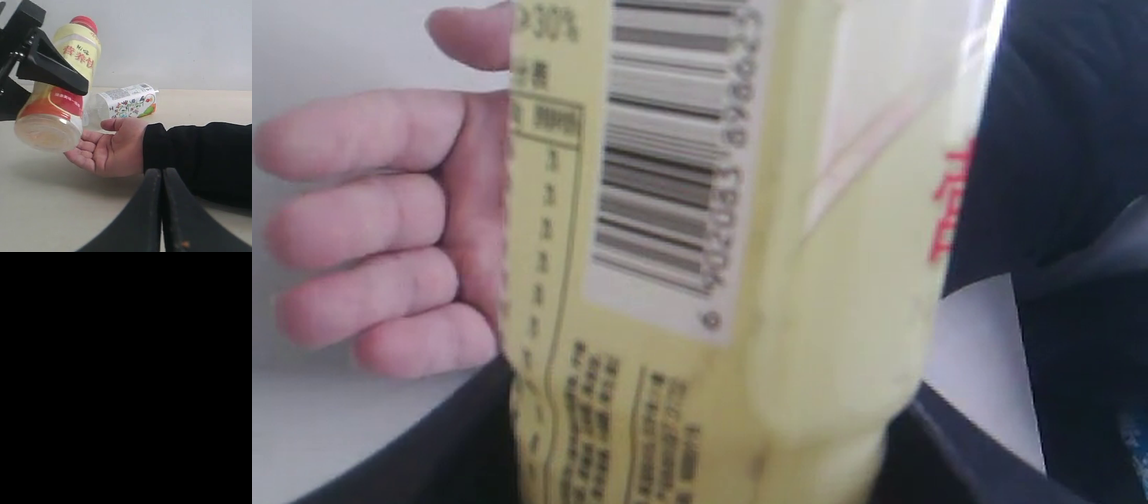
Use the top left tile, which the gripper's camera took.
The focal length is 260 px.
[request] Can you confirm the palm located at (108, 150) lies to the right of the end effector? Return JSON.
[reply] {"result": false}
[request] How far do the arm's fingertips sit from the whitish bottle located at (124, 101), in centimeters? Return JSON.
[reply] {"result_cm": 38.4}
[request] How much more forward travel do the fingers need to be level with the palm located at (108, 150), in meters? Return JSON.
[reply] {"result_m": 0.207}
